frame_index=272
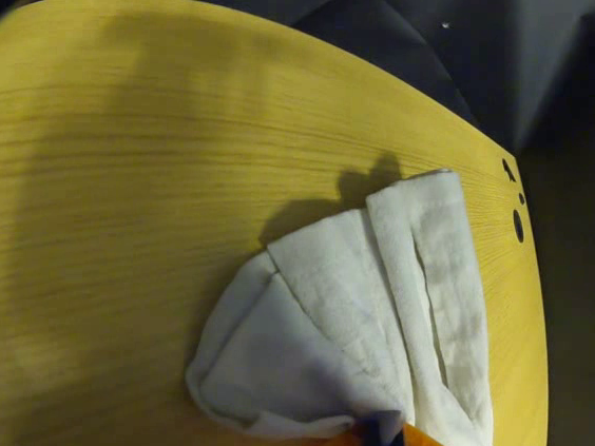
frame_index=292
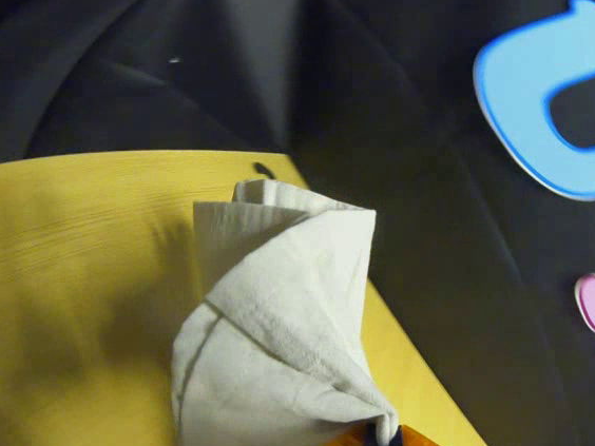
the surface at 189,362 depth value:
4 inches.
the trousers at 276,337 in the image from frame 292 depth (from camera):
5 inches.
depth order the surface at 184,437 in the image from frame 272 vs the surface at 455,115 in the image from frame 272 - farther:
The surface at 455,115 in the image from frame 272.
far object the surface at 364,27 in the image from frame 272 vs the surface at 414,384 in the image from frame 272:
The surface at 364,27 in the image from frame 272.
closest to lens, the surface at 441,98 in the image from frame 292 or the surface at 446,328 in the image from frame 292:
The surface at 441,98 in the image from frame 292.
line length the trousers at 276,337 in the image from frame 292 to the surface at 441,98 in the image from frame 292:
18 inches.
